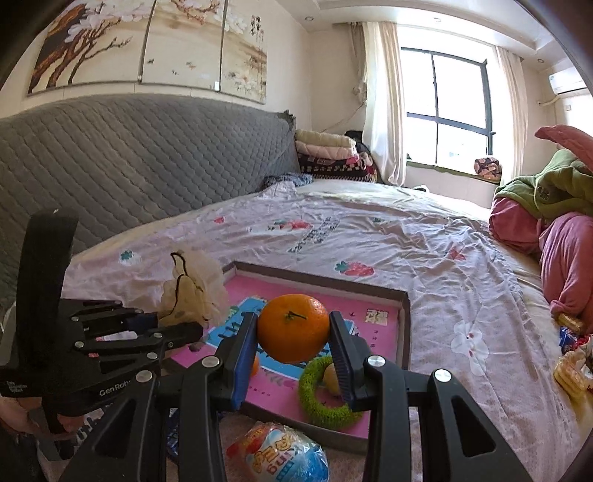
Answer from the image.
Operator: If I'm looking through this camera, how far away is pixel x=387, y=223?
Robot: roughly 25.1 in
Operator: Estimate how far from the lens pixel x=220, y=164 is.
Robot: roughly 41.5 in
Operator: Need depth of pixel x=438, y=207 from the camera.
Robot: roughly 38.4 in
